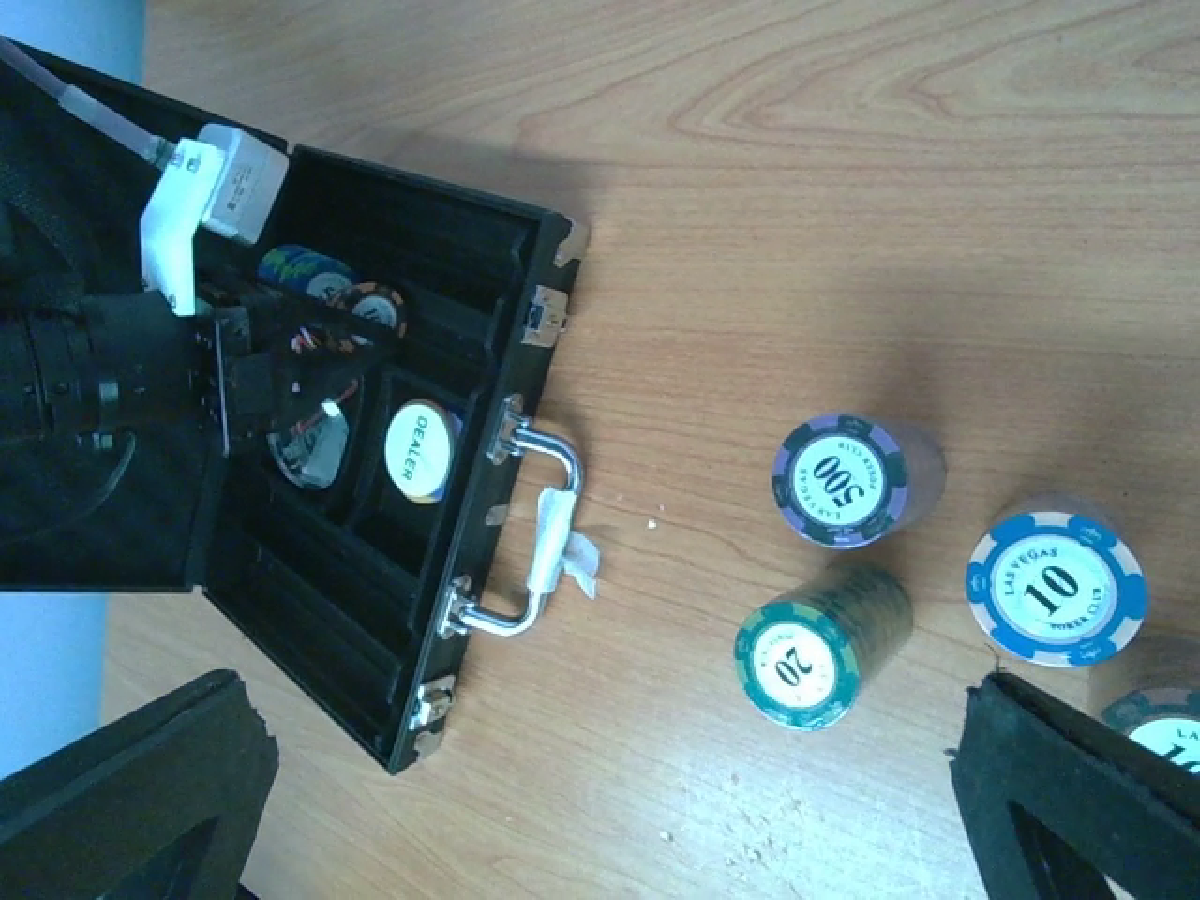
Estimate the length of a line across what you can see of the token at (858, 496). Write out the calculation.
True size ≈ 3.8 cm
Opposite edges: (858, 417), (858, 546)
Apparent size = 546 - 417 = 129 px
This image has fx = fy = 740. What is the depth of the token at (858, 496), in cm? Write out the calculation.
Distance = focal length · true size / apparent size = 740 · 3.8 / 129 = 21.8 cm
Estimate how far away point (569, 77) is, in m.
0.352
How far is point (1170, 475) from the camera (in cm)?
22.6
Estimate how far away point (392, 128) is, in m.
0.425
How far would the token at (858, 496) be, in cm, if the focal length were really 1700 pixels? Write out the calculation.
Distance = focal length · true size / apparent size = 1700 · 3.8 / 129 = 50.1 cm
